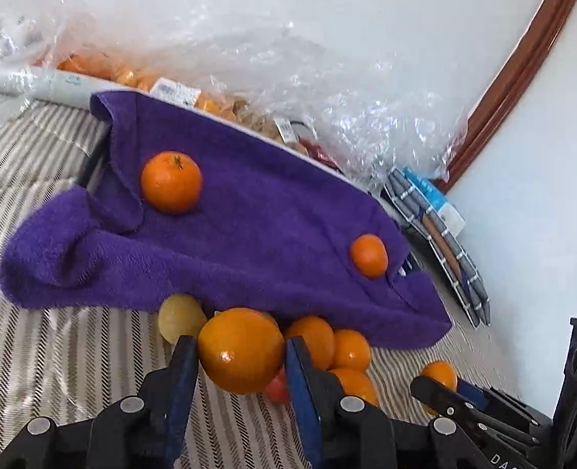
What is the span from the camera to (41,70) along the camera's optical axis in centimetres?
20.5

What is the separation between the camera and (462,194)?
0.702m

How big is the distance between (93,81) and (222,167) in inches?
6.34

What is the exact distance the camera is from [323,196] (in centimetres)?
37.2

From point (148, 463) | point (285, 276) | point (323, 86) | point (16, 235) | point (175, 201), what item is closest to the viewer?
point (148, 463)

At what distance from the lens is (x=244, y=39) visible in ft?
1.261

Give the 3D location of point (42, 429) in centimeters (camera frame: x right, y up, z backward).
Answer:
(-6.2, -4.9, -5.0)

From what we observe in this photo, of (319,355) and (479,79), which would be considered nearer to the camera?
(319,355)

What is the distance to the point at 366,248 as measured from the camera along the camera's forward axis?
0.287m

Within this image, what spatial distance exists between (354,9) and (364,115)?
0.621 ft

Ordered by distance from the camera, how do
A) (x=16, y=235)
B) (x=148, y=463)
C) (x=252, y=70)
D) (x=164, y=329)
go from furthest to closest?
(x=252, y=70) → (x=164, y=329) → (x=16, y=235) → (x=148, y=463)

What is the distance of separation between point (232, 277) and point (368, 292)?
6.57 inches

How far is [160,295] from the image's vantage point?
14.3 centimetres

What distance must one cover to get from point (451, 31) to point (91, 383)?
2.420 feet

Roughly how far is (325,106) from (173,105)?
0.820 feet

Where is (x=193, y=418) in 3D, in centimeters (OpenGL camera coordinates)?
(-4.1, -8.4, -12.1)

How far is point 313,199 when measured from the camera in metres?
0.354

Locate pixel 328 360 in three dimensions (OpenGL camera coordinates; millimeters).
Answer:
(24, -71, -171)

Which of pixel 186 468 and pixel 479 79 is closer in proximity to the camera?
pixel 186 468

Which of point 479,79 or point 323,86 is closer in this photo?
point 323,86

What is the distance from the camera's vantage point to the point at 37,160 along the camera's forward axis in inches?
6.78

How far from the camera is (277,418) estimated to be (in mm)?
146

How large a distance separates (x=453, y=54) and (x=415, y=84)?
0.846ft
